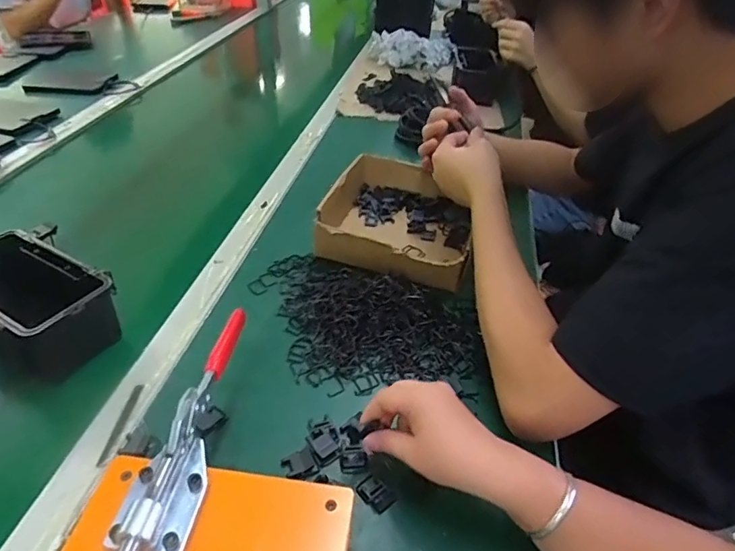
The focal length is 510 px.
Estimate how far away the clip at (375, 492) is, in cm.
44.4
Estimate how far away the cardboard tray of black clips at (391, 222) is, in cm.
73.2
